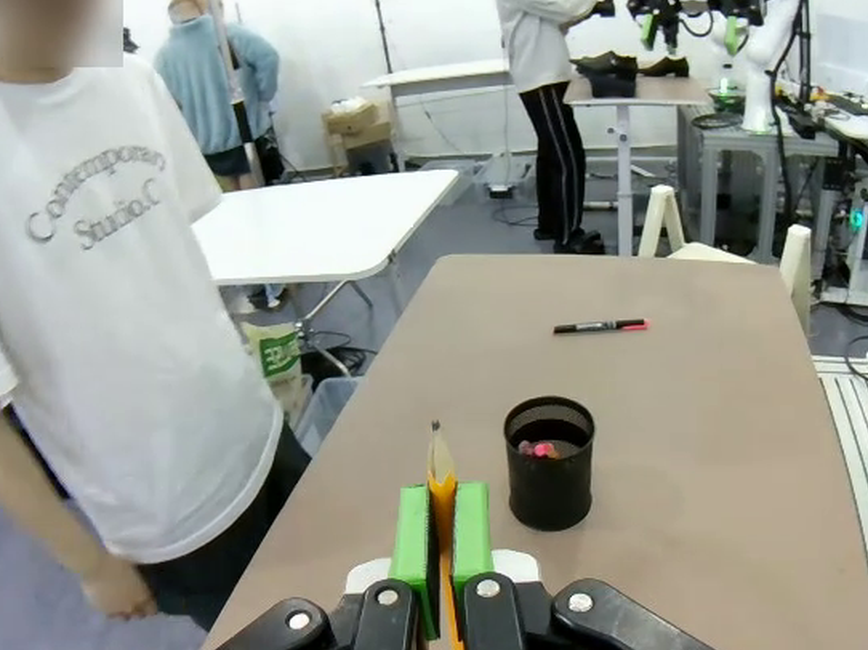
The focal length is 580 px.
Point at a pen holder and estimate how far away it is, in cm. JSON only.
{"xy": [551, 487], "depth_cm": 50.0}
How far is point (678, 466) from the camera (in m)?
0.575
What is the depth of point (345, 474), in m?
0.640
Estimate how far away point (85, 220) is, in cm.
46.2
